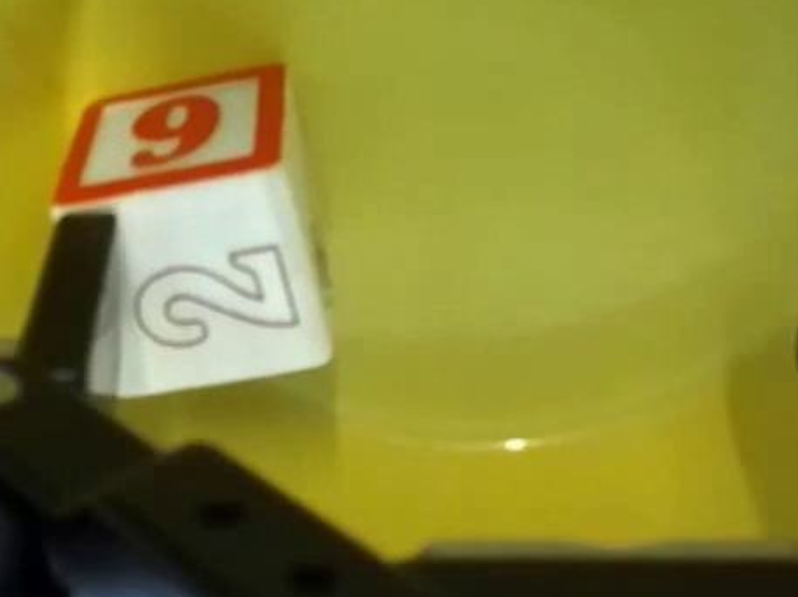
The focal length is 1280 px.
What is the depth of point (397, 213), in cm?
19.0
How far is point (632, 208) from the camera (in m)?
0.19
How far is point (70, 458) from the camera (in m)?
0.10
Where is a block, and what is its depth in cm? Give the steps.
Position in the image: (182, 163)
Edges: (164, 86), (209, 385)
Span in pixels = √((209 - 164)² + (385 - 86)²) = 302 px
True span ≈ 4.0 cm
Distance = focal length × true span / span in pixels = 1280 × 4.0 / 302 = 17.0 cm
